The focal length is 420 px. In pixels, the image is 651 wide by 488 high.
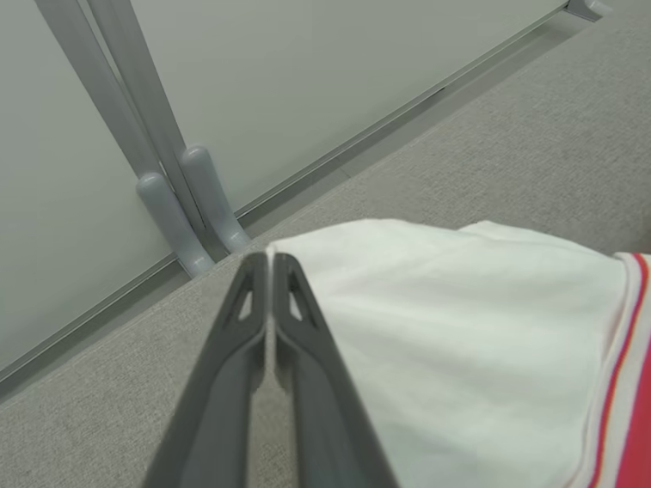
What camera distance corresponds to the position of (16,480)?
0.20 m

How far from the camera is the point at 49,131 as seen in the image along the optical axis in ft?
1.28

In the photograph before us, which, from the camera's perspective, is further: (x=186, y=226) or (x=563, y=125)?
(x=186, y=226)

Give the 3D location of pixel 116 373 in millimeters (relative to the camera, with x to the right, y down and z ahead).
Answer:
(-129, 81, 242)

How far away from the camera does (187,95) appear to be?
1.553ft

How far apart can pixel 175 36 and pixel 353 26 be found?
0.26 metres

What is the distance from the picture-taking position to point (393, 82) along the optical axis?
0.71 m

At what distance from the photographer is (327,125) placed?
2.207 ft

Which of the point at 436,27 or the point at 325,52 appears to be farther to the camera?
the point at 436,27

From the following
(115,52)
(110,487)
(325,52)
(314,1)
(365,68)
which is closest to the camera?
(110,487)

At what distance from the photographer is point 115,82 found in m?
0.41

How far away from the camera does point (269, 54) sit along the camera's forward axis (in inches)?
20.20

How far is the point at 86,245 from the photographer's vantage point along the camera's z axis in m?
0.51

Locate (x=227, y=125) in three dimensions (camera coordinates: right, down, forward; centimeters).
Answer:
(-13.0, -15.8, 54.3)

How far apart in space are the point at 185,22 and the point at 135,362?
1.154 ft

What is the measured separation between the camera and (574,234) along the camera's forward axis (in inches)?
11.40

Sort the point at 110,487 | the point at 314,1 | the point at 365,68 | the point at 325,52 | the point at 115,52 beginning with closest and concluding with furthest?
the point at 110,487, the point at 115,52, the point at 314,1, the point at 325,52, the point at 365,68

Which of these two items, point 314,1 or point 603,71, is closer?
point 603,71

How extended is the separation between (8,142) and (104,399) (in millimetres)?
300

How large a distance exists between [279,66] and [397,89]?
26.6 centimetres

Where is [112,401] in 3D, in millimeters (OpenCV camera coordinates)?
(-124, 93, 229)

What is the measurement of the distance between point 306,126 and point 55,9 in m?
0.38

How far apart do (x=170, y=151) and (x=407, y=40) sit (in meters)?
0.41
